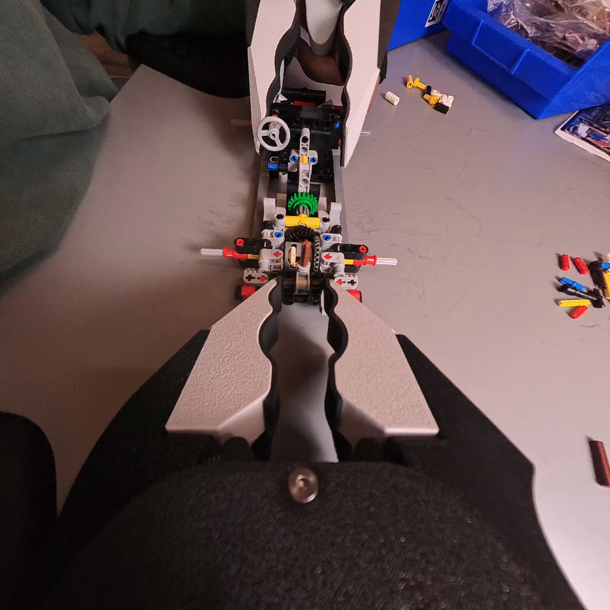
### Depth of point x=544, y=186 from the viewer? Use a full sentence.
Along the camera's viewing axis, point x=544, y=186 is 0.261 m out.

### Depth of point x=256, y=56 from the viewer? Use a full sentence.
Along the camera's viewing axis, point x=256, y=56 is 0.180 m out.

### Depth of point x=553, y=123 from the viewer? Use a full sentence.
Along the camera's viewing axis, point x=553, y=123 is 0.317 m out.

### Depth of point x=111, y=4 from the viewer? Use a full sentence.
Along the camera's viewing axis, point x=111, y=4 is 0.268 m out.

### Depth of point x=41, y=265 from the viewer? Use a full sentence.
Along the camera's viewing axis, point x=41, y=265 is 0.176 m out.

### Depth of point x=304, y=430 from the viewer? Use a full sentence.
Along the camera's viewing axis, point x=304, y=430 is 0.145 m out.

